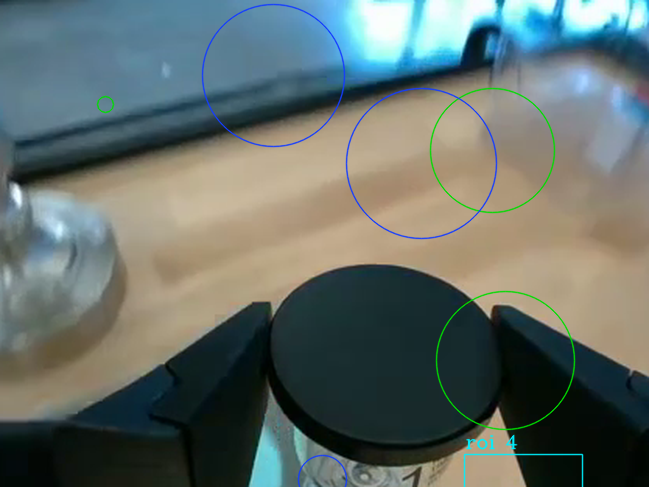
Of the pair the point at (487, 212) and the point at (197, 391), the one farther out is the point at (487, 212).
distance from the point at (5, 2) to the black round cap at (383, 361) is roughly 296.9 centimetres
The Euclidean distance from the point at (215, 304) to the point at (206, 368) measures 29.7 centimetres.
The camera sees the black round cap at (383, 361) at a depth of 9.3 centimetres.
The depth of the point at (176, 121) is 47.3 centimetres.
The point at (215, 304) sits 36.4 centimetres from the camera.
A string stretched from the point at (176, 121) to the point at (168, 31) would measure 213.2 centimetres.
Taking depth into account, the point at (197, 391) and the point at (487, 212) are 42.9 centimetres apart.
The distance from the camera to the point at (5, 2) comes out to 236.5 centimetres.
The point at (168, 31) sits 233.0 centimetres from the camera.
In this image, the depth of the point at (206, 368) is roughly 7.5 centimetres.
